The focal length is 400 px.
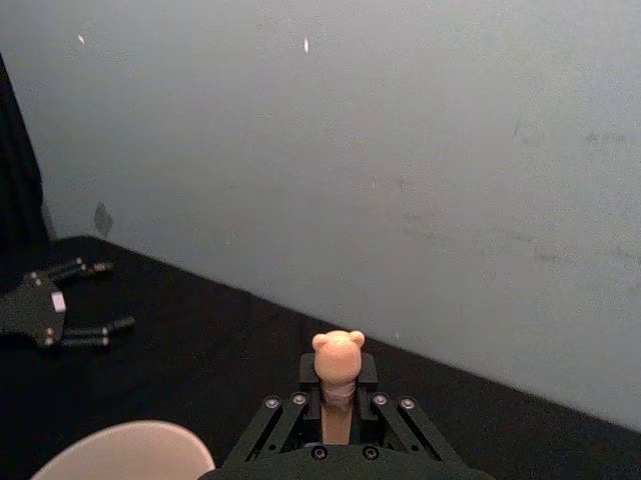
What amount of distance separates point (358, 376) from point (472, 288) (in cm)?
34.7

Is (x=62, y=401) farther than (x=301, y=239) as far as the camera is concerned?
No

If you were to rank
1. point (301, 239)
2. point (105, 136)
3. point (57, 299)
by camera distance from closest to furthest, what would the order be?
point (57, 299), point (301, 239), point (105, 136)

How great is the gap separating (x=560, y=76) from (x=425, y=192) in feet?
0.533

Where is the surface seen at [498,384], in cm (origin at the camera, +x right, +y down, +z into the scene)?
(21.1, 16.9, 45.7)

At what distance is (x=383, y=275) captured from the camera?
1.658ft

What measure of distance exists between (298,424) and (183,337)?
0.440m

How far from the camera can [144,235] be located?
0.735m

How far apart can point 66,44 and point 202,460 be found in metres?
0.709

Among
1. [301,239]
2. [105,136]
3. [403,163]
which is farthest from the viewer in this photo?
[105,136]

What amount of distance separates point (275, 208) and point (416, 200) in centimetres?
20.2

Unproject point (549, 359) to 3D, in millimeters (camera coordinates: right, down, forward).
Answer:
(257, 133, 434)

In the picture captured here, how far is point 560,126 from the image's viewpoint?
35.6cm

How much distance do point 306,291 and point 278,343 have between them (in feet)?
0.307

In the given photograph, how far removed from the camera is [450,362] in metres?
0.499

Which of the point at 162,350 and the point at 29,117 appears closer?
the point at 162,350

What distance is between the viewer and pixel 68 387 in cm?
43.8

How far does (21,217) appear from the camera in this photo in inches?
33.45

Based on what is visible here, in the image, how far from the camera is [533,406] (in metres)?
0.429

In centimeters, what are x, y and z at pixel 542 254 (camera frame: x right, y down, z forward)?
(23.0, 1.5, 40.1)

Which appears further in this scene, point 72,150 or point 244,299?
point 72,150

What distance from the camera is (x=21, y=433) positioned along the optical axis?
382 mm

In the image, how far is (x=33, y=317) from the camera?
0.340 meters
